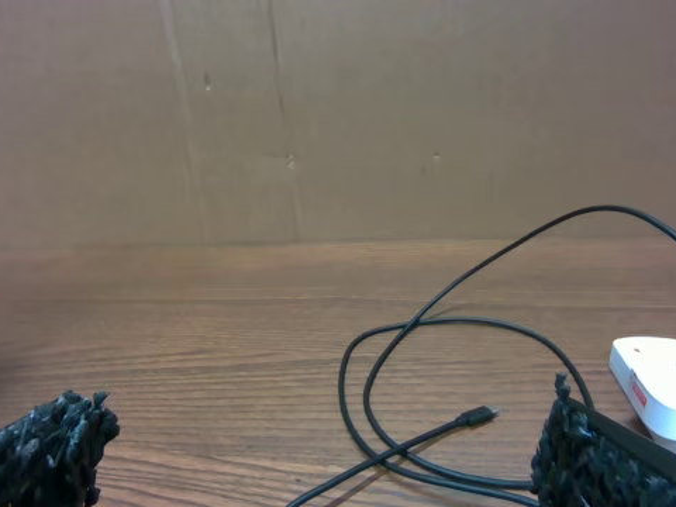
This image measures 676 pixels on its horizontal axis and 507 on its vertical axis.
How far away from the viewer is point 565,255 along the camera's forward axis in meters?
0.55

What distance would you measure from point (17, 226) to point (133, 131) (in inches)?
11.31

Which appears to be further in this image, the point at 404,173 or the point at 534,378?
the point at 404,173

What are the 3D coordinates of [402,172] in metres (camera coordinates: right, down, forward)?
(0.083, -0.106, 0.598)

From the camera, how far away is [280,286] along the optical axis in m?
0.54

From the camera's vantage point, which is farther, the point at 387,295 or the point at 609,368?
the point at 387,295

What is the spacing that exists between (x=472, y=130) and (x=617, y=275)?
231 mm

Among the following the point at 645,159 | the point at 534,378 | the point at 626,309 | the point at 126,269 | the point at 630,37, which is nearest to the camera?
the point at 534,378

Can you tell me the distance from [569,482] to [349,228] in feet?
1.84

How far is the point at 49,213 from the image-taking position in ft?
2.34

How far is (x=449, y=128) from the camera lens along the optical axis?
22.32 inches

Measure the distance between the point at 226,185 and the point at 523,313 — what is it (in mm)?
422

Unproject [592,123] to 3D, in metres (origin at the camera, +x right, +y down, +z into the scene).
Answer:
(0.297, -0.152, 0.538)

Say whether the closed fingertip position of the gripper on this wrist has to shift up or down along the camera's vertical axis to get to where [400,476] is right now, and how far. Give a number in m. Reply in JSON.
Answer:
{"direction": "down", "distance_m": 0.110}

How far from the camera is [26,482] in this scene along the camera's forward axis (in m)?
0.07

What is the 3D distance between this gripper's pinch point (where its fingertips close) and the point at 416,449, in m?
0.25

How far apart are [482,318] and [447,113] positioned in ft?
0.86

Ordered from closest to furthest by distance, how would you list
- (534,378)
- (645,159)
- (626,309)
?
1. (534,378)
2. (626,309)
3. (645,159)

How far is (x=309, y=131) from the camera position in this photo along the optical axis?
23.51 inches

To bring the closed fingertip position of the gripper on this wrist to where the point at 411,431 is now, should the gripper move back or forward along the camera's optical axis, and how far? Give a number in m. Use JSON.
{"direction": "forward", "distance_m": 0.234}

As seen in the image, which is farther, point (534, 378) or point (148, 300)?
point (148, 300)

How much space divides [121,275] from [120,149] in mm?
185

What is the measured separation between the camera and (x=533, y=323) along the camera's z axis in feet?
1.43

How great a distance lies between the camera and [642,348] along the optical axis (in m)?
0.35

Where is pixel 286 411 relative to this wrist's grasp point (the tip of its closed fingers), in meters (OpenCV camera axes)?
(-0.037, 0.089, 0.262)

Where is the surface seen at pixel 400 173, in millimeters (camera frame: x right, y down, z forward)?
(81, -104, 600)

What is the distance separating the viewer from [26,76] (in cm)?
62.9
